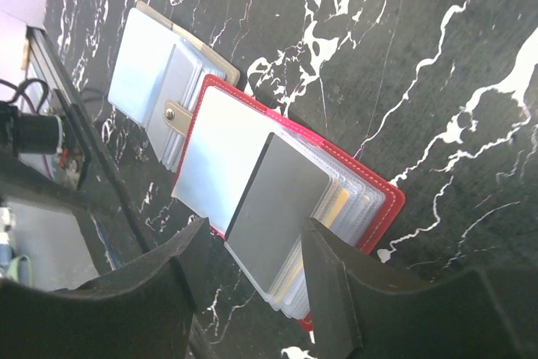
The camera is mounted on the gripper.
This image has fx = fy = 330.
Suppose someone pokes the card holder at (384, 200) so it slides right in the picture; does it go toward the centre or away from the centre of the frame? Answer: away from the centre
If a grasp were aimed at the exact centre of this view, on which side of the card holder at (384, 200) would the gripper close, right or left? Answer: left
